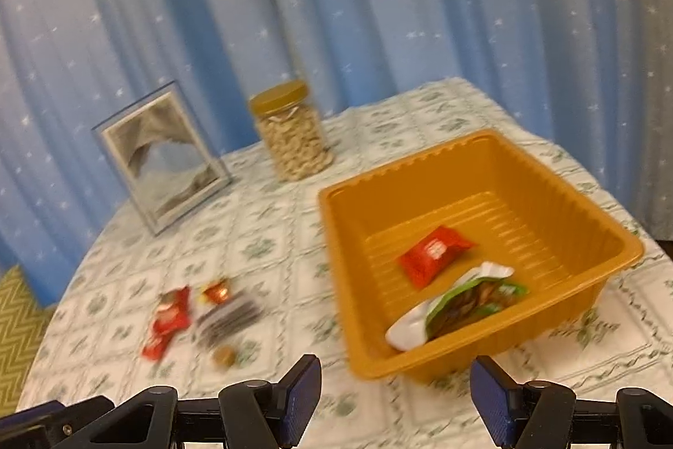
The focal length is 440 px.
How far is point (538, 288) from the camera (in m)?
0.356
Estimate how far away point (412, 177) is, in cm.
47.2
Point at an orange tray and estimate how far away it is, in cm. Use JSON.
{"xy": [478, 185], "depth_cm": 48.4}
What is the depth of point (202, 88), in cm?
86.7
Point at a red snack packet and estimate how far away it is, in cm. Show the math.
Location: (430, 255)
Edge pixels: (407, 275), (460, 234)
Size in pixels = √((460 − 407)² + (275 − 234)²) = 67 px
True size ≈ 6.3 cm
Distance = focal length × true size ÷ size in pixels = 440 × 6.3 ÷ 67 = 41.4 cm
